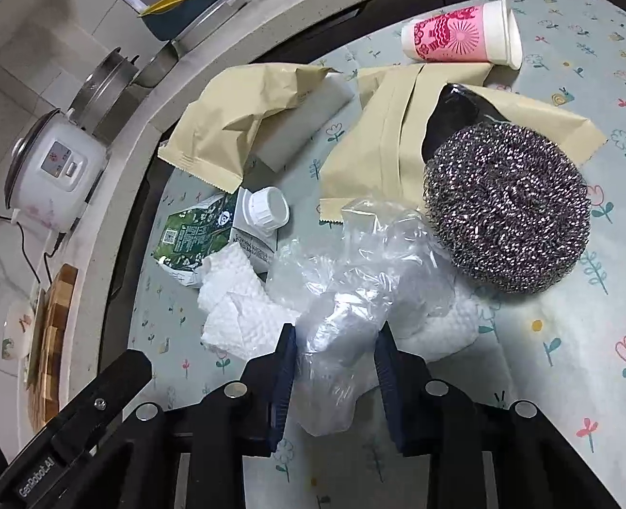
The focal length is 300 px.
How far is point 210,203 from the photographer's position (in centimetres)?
24.3

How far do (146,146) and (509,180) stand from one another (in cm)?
51.2

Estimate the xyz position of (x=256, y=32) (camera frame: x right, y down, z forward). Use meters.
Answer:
(-0.083, -0.299, 0.320)

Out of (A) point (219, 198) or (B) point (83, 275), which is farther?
(B) point (83, 275)

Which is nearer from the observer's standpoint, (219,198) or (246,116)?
(246,116)

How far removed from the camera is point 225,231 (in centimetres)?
17.8

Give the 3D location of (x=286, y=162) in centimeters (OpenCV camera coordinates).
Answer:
(-2.3, -7.8, 24.9)

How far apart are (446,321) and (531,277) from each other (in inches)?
1.74

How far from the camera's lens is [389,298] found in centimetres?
11.0

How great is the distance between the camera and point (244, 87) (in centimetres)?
18.5

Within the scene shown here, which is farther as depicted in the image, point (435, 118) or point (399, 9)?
point (399, 9)

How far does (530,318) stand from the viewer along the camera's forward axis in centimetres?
10.4

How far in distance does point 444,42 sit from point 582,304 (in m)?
0.18

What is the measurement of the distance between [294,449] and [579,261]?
0.579 feet

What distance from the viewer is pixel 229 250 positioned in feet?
0.56

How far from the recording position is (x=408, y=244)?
0.12 m

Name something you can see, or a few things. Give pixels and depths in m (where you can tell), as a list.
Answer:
- pink paper cup (460, 37): 0.145 m
- white paper towel (237, 311): 0.149 m
- green milk carton (194, 234): 0.241 m
- crumpled clear plastic bag (354, 297)
- steel scourer (509, 205): 0.091 m

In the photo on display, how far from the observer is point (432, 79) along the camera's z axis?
0.14 meters
